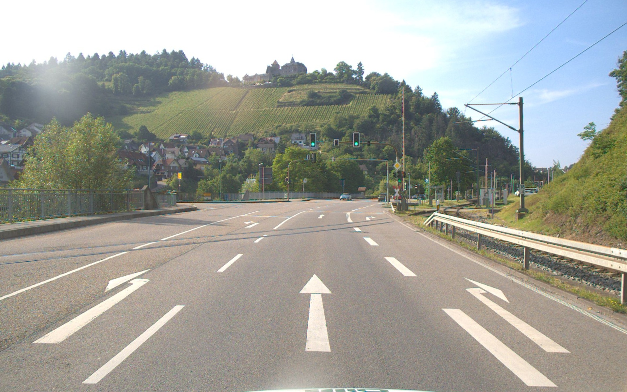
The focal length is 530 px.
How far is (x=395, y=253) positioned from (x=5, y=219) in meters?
13.6

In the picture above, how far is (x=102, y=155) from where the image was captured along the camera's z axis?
26376 mm

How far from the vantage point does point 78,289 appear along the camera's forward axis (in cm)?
820

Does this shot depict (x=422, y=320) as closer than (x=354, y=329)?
No

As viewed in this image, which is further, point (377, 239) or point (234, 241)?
point (377, 239)

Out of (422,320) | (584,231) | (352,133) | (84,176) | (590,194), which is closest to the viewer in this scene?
(422,320)

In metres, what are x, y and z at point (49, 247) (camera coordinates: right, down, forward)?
(-7.21, 1.40, 14.12)

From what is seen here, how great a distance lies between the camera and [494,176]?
66.2 m

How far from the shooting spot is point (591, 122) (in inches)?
1803

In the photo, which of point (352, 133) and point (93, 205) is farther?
point (352, 133)

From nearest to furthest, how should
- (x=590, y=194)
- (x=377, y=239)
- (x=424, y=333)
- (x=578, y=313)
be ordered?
(x=424, y=333)
(x=578, y=313)
(x=377, y=239)
(x=590, y=194)

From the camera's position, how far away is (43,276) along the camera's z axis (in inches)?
372

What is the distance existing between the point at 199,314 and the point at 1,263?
697cm

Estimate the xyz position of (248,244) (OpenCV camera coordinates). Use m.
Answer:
(-2.09, 1.48, 15.69)

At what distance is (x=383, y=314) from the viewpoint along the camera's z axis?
6.88 metres

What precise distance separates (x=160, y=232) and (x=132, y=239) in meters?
3.58

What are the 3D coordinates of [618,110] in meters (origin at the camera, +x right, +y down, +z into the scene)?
(22.99, -6.02, 40.34)

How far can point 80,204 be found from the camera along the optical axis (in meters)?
24.2

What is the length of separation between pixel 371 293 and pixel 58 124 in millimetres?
24856

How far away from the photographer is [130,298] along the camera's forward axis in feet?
25.1

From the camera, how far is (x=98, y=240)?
1604 cm

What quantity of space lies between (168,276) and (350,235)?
11690 millimetres

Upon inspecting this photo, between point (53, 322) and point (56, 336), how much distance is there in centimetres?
67
